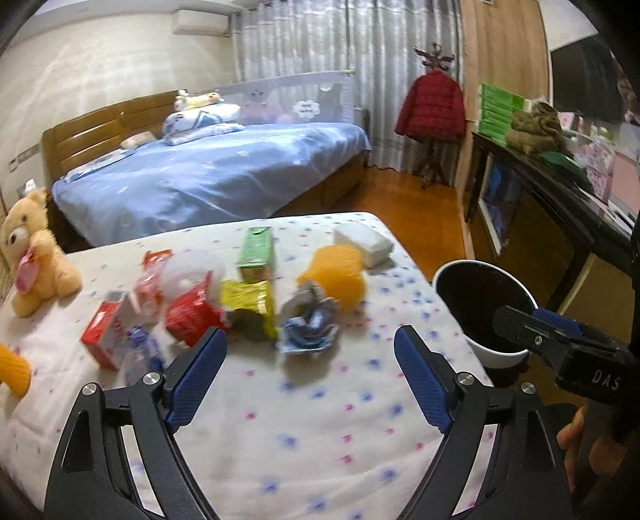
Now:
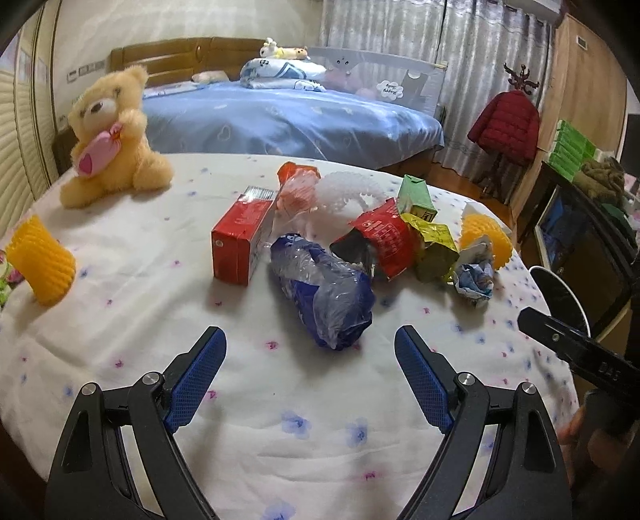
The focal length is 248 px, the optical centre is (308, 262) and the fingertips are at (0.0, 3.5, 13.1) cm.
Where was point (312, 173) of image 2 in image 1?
[165, 257]
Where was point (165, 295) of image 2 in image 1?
[75, 383]
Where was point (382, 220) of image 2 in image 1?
[186, 303]
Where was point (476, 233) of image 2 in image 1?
[306, 276]
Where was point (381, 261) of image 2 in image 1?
[185, 341]
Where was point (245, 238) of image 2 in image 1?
[96, 342]
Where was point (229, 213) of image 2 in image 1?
[91, 322]
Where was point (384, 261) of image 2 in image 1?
[187, 341]
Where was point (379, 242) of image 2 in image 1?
[176, 327]
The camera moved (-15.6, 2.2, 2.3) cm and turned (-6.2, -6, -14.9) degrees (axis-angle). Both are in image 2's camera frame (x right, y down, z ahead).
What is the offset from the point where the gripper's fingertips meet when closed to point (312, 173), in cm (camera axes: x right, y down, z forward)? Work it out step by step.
In image 1: (165, 257)
Lens distortion: too large to triangulate
Depth by eye ≈ 27.9 cm
Right of the camera ≈ 0.5 cm
Down from the camera ≈ -10.6 cm
Offset = (right, down, depth) − fingertips = (0.5, -10.6, 27.9) − (0.0, 3.5, 13.1) = (0.5, -14.1, 14.8) cm
Between the fingers? no
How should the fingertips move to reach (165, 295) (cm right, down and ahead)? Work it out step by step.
In image 1: (75, 383)
Lens distortion: too large to triangulate
Depth by eye ≈ 17.5 cm
Right of the camera ≈ -11.5 cm
Down from the camera ≈ 2.6 cm
Offset = (right, down, depth) − fingertips = (-11.5, 2.6, 17.5) − (0.0, 3.5, 13.1) = (-11.5, -0.9, 4.4) cm
Between the fingers? no
